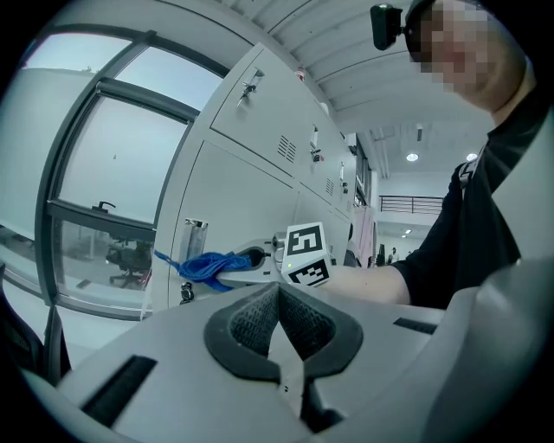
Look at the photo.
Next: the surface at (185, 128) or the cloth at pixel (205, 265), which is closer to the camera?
cloth at pixel (205, 265)
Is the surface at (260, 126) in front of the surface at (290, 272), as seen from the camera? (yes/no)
No.
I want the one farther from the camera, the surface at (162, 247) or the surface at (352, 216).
surface at (352, 216)
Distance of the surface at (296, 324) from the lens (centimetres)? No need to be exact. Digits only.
8
